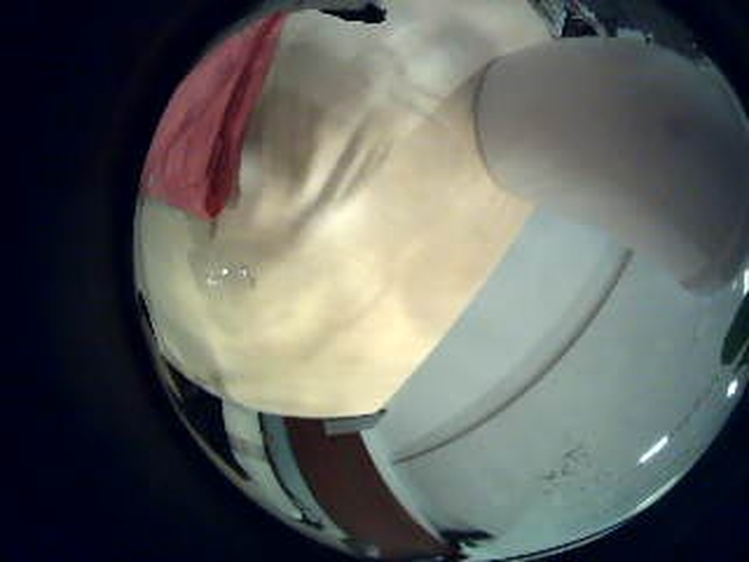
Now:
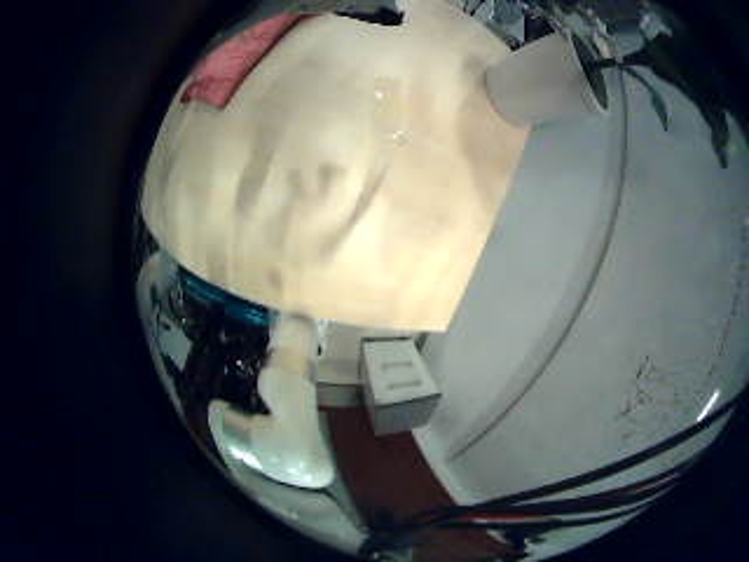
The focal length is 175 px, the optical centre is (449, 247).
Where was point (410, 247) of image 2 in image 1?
[316, 383]
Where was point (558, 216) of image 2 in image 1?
[538, 275]
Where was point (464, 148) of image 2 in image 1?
[390, 269]
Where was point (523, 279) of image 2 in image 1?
[481, 333]
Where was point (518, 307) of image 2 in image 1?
[470, 359]
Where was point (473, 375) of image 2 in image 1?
[418, 404]
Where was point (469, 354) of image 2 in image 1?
[415, 384]
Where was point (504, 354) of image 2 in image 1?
[448, 397]
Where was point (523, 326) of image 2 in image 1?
[471, 379]
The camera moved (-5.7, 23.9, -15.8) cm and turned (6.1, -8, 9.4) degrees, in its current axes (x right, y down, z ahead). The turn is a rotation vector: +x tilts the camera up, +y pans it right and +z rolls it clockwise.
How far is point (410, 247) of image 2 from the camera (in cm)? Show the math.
Match in image 1: (316, 383)
Lens distortion: too large to triangulate
Depth by eye ≈ 32.6 cm
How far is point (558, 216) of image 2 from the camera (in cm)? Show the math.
Match in image 1: (538, 275)
Lens distortion: too large to triangulate
Depth by eye ≈ 69.3 cm
